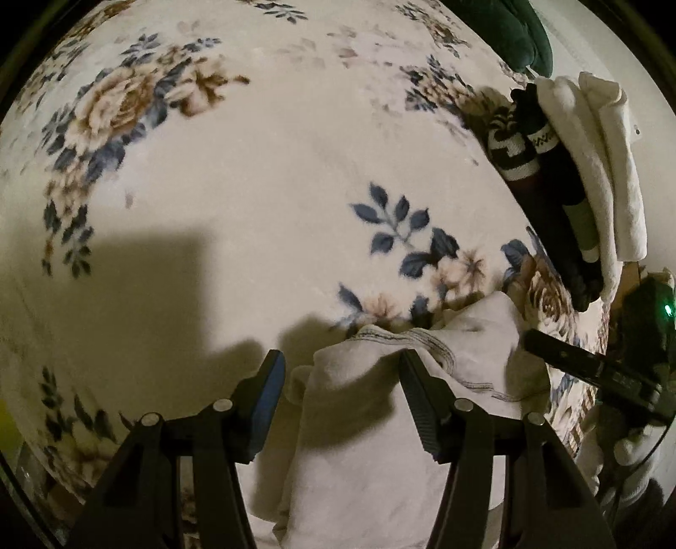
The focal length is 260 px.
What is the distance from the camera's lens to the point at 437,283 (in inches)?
7.38

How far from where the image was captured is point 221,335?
5.20 inches

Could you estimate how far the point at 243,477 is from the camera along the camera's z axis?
12.4 centimetres

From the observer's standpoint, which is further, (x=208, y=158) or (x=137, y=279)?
(x=208, y=158)

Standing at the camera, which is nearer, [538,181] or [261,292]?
[261,292]

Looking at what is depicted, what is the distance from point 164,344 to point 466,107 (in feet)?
1.31

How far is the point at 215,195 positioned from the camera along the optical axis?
0.14 m

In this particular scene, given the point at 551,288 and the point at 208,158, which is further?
the point at 551,288

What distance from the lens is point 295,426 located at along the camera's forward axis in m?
0.14

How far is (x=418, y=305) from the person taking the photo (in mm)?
180

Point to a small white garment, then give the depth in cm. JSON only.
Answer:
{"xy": [380, 422], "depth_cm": 11.5}

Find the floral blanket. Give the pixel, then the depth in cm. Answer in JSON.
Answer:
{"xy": [253, 190], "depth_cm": 14.7}

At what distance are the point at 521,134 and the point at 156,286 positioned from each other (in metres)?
0.36

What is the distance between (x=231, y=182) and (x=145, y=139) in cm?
8.2

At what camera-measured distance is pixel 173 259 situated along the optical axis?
12.6cm

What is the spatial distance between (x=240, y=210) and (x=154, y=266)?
0.06 metres

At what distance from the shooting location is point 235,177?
143 mm

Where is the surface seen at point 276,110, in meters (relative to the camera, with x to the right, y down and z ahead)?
(-0.048, -0.132, 0.157)

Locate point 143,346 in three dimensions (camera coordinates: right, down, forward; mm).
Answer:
(-112, 34, 114)
